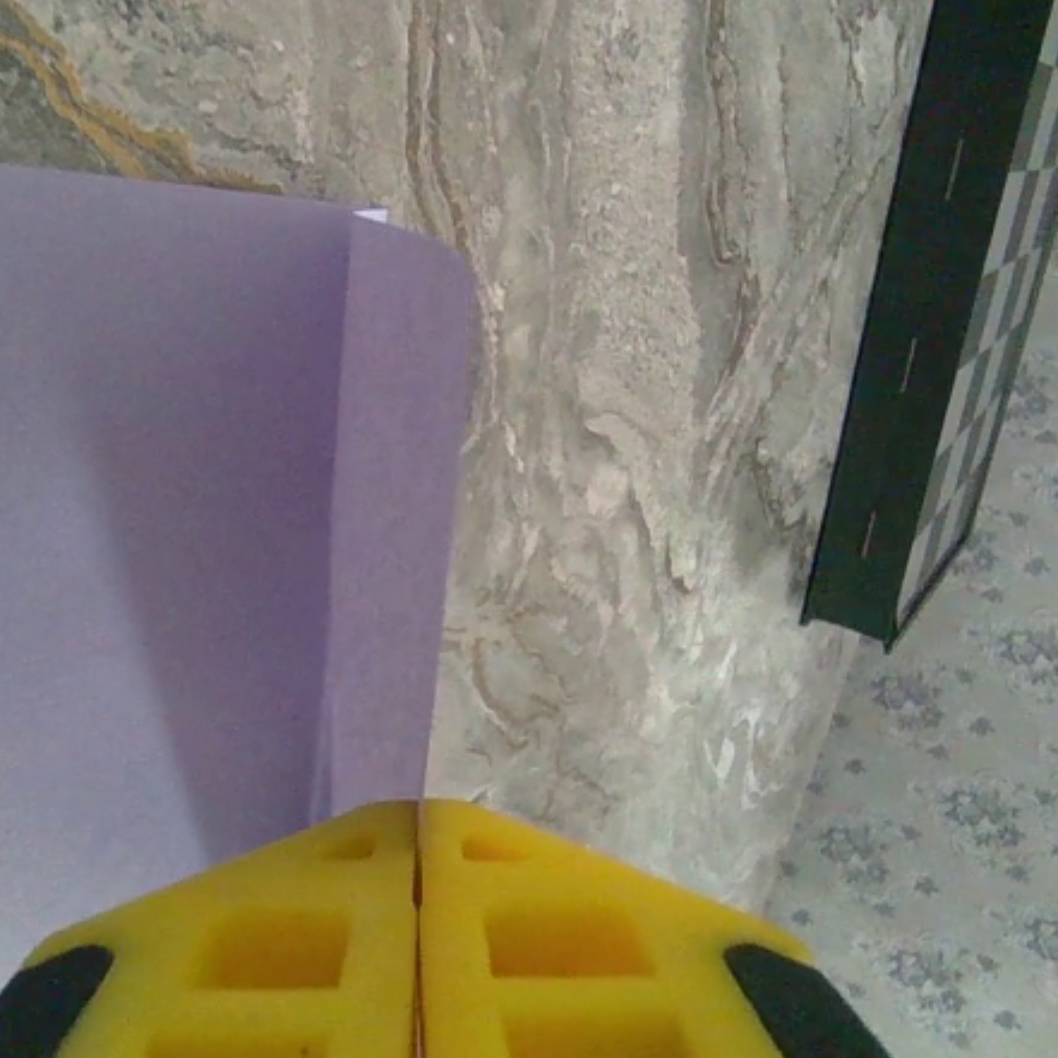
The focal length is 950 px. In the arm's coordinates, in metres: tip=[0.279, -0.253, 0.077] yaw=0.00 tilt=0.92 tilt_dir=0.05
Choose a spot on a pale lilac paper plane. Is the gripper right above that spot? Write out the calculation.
Pale lilac paper plane: pixel (70, 464)
Where the gripper would land: (104, 679)
Offset right in the image ≈ 0.002 m
Offset up in the image ≈ 0.029 m
Image right, in the arm's axes = (cos(yaw), sin(yaw)) = (cos(0.00), sin(0.00)) = (1.000, 0.000)
Image up, in the arm's axes = (-sin(yaw), cos(yaw)) = (0.000, 1.000)
Move = offset right × image right + offset up × image up = 0.002 × (1.000, 0.000) + 0.029 × (0.000, 1.000) = (0.002, 0.029) m
Target = tip + move = (0.279, -0.253) + (0.002, 0.029) = (0.281, -0.224) m
Distance to move = √(0.002² + 0.029²) = 0.029 m
Lined up (within 0.02 m)? 0.029 ≥ 0.02, so no
